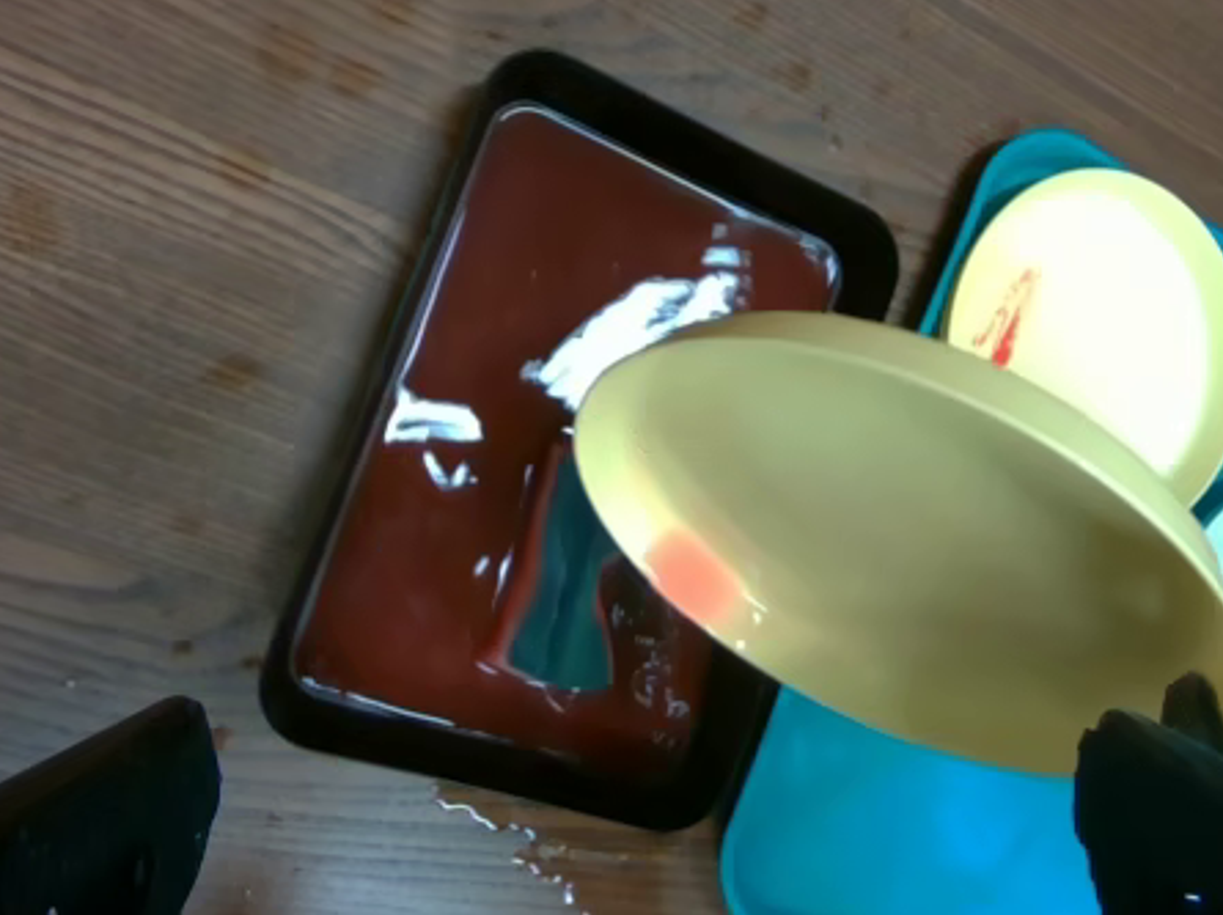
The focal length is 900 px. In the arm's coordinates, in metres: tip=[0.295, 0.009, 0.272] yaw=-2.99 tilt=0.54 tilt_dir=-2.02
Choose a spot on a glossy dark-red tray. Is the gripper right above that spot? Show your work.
Glossy dark-red tray: at (479, 460)
Spot straight below the gripper: (423, 506)
Offset right in the picture ≈ 0.022 m
Offset up in the picture ≈ 0.018 m
Picture right, in the arm's axes = (cos(yaw), sin(yaw)) = (cos(-2.99), sin(-2.99)) = (-0.989, -0.151)
Picture up, in the arm's axes = (-sin(yaw), cos(yaw)) = (0.151, -0.989)
Move = offset right × picture right + offset up × picture up = 0.022 × (-0.989, -0.151) + 0.018 × (0.151, -0.989) = (-0.019, -0.021) m
Target = tip + move = (0.295, 0.009) + (-0.019, -0.021) = (0.276, -0.012) m
Length of the move = √((-0.019)² + (-0.021)²) = 0.028 m
Lined up (within 0.02 m)? 0.028 ≥ 0.02, so no
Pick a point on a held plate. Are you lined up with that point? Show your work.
Held plate: at (922, 570)
Spot straight below the gripper: (423, 506)
Offset right in the picture ≈ 0.130 m
Offset up in the picture ≈ -0.009 m
Picture right, in the arm's axes = (cos(yaw), sin(yaw)) = (cos(-2.99), sin(-2.99)) = (-0.989, -0.151)
Picture up, in the arm's axes = (-sin(yaw), cos(yaw)) = (0.151, -0.989)
Move = offset right × picture right + offset up × picture up = 0.130 × (-0.989, -0.151) + (-0.009) × (0.151, -0.989) = (-0.130, -0.011) m
Target = tip + move = (0.295, 0.009) + (-0.130, -0.011) = (0.165, -0.002) m
Length of the move = √((-0.130)² + (-0.011)²) = 0.130 m
Lined up (within 0.02 m)? 0.130 ≥ 0.02, so no
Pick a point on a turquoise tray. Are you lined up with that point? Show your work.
Turquoise tray: at (894, 844)
Spot straight below the gripper: (423, 506)
Offset right in the picture ≈ 0.222 m
Offset up in the picture ≈ -0.169 m
Picture right, in the arm's axes = (cos(yaw), sin(yaw)) = (cos(-2.99), sin(-2.99)) = (-0.989, -0.151)
Picture up, in the arm's axes = (-sin(yaw), cos(yaw)) = (0.151, -0.989)
Move = offset right × picture right + offset up × picture up = 0.222 × (-0.989, -0.151) + (-0.169) × (0.151, -0.989) = (-0.245, 0.134) m
Target = tip + move = (0.295, 0.009) + (-0.245, 0.134) = (0.050, 0.143) m
Length of the move = √((-0.245)² + 0.134²) = 0.279 m
Lined up (within 0.02 m)? 0.279 ≥ 0.02, so no
